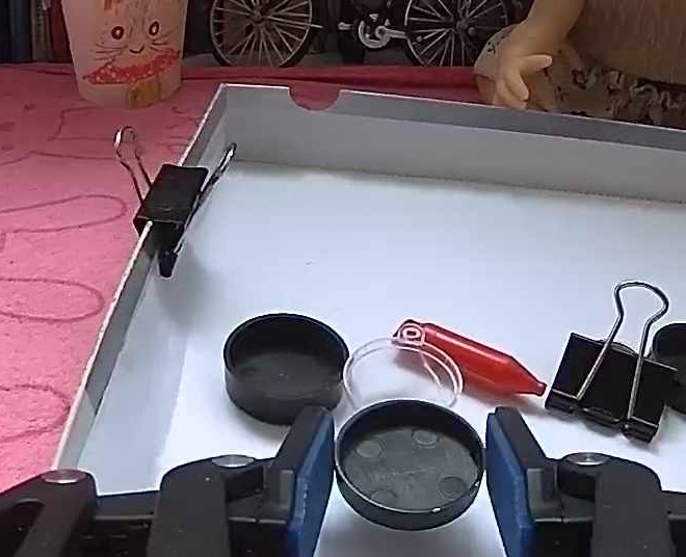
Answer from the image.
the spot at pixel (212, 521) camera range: 8.8 centimeters
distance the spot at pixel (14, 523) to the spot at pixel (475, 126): 25.2 centimeters
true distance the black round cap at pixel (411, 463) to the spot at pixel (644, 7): 27.1 centimeters
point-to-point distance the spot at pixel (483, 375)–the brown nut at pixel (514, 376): Not visible
